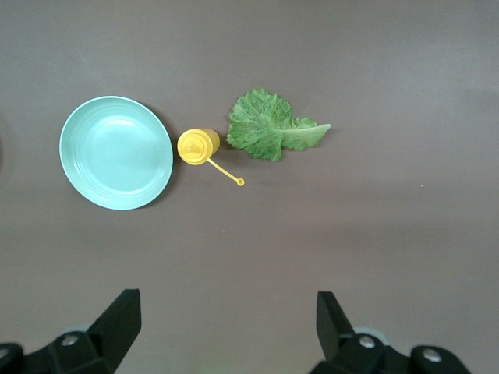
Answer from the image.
- gripper-closest of the yellow squeeze bottle and the green lettuce leaf: the yellow squeeze bottle
